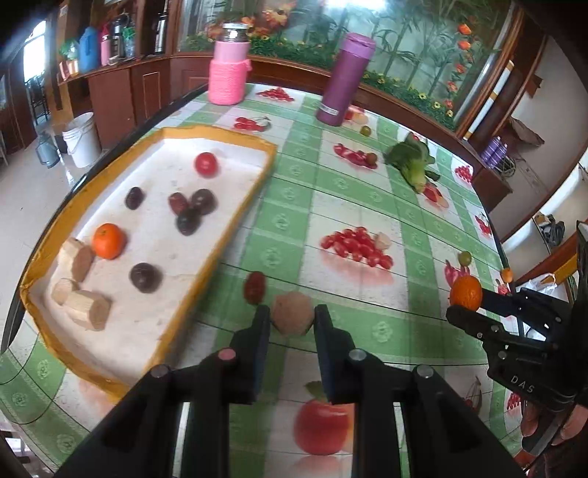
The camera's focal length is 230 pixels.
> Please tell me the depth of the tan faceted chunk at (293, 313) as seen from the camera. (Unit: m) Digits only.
0.108
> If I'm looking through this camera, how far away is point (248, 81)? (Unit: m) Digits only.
0.944
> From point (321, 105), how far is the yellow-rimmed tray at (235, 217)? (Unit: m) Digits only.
0.380
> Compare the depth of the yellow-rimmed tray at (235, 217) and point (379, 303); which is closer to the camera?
yellow-rimmed tray at (235, 217)
